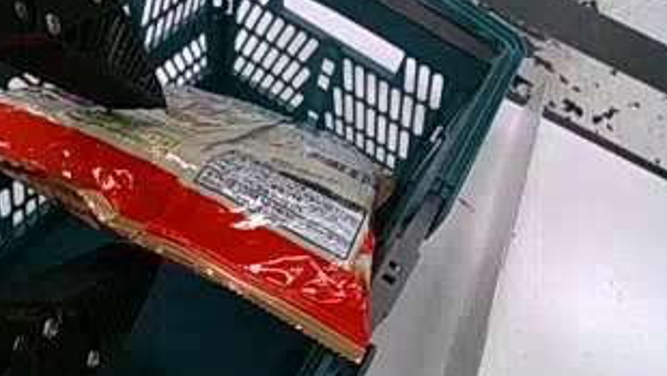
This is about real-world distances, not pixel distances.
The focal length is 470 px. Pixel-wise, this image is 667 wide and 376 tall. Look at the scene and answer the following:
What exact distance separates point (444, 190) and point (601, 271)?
0.264 metres

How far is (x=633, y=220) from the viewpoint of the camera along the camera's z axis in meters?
0.412

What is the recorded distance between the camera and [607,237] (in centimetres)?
39.6

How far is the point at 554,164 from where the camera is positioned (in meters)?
0.424

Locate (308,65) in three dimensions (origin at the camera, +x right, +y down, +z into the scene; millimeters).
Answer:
(-17, -86, 322)

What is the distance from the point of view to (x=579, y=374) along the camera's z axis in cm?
33.0

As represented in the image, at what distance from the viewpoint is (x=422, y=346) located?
32.0 centimetres

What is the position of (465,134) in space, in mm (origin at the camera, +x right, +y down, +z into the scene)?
(56, -23, 199)

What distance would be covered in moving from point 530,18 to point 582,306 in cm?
178.5

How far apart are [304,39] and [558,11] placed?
1975 mm

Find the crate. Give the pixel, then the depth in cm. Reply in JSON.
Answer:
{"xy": [500, 48], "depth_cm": 23.6}

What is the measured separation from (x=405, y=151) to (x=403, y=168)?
0.015 metres

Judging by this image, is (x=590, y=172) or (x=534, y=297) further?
(x=590, y=172)

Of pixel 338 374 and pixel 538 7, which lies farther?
pixel 538 7

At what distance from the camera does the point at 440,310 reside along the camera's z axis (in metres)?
0.335

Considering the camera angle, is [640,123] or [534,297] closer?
[534,297]

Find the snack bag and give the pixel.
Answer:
(272,228)

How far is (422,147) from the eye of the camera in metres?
0.308

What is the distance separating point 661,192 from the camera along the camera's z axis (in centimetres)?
43.7
